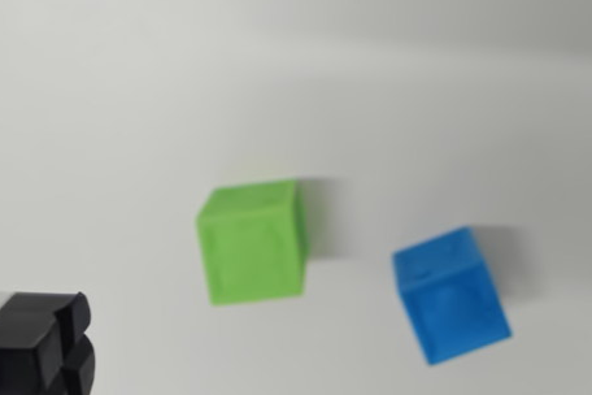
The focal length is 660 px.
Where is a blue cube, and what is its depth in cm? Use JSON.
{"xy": [443, 278], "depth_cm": 38.4}
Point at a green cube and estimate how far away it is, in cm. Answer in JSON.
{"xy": [249, 226], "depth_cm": 36.7}
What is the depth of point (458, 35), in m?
0.40
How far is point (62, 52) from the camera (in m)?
0.39
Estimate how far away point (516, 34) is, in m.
0.40
